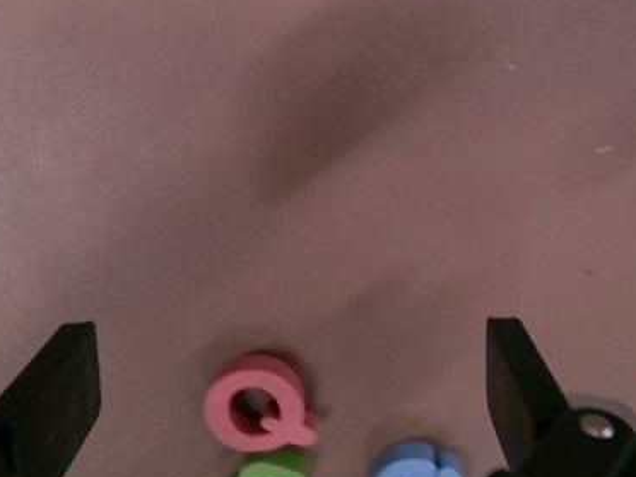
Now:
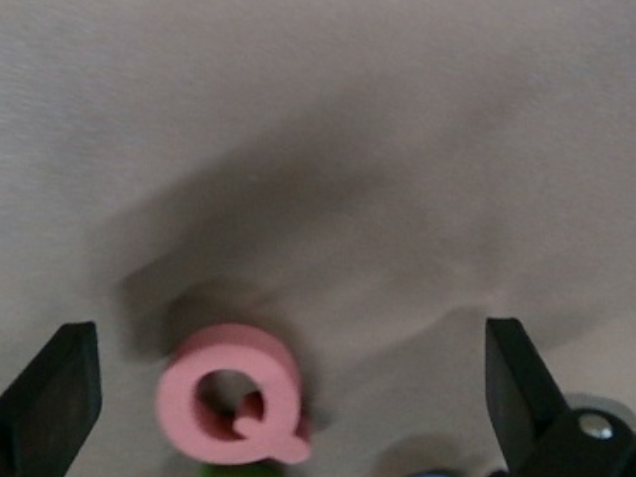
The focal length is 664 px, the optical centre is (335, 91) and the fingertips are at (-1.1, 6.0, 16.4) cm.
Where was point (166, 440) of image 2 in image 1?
[215, 439]
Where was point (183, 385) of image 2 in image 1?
[222, 400]
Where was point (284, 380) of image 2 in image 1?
[292, 390]
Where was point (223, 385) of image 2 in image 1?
[250, 398]
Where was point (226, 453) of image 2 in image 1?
[258, 444]
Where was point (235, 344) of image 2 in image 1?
[255, 369]
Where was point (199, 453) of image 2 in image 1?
[239, 446]
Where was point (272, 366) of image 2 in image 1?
[282, 382]
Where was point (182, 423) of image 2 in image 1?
[224, 426]
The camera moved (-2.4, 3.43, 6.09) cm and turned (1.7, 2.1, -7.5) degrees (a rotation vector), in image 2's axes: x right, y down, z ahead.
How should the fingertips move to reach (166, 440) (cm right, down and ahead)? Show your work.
Match in image 1: (215, 439)
Lens distortion: small
Without the rotation = (215, 439) rotated by (-1.7, -2.1, 7.5) degrees = (141, 447)
Parallax in x = 141 - 166 = -25 px
Pixels from centre = 141 - 335 = -194 px
Depth = (focal length * move right - pixels from centre * move ahead) / parallax = (664 * (-2.4) - (-194) * 6.09) / (-25) = (-1593.6 - (-1181.46)) / (-25) = -412.14 / (-25) = 16.5 cm
Right of the camera = (x - centre x) * depth / focal length = (166 - 335) * 16.5 / 664 = -4.2 cm
Down from the camera = (y - centre y) * depth / focal length = (440 - 91) * 16.5 / 664 = 8.7 cm
Offset = (right, down, depth) - fingertips = (-4.2, 8.7, 16.5) - (-1.1, 6.0, 16.4) = (-3.1, 2.7, 0.1) cm
Between the fingers? no
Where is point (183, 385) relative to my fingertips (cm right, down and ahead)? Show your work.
Match in image 1: (222, 400)
Lens distortion: small
Without the rotation = (222, 400) rotated by (-1.7, -2.1, 7.5) degrees = (153, 407)
Parallax in x = 153 - 183 = -30 px
Pixels from centre = 153 - 335 = -182 px
Depth = (focal length * move right - pixels from centre * move ahead) / parallax = (664 * (-2.4) - (-182) * 6.09) / (-30) = (-1593.6 - (-1108.38)) / (-30) = -485.22 / (-30) = 16.2 cm
Right of the camera = (x - centre x) * depth / focal length = (183 - 335) * 16.2 / 664 = -3.7 cm
Down from the camera = (y - centre y) * depth / focal length = (385 - 91) * 16.2 / 664 = 7.2 cm
Offset = (right, down, depth) - fingertips = (-3.7, 7.2, 16.2) - (-1.1, 6.0, 16.4) = (-2.6, 1.2, -0.2) cm
Between the fingers? maybe
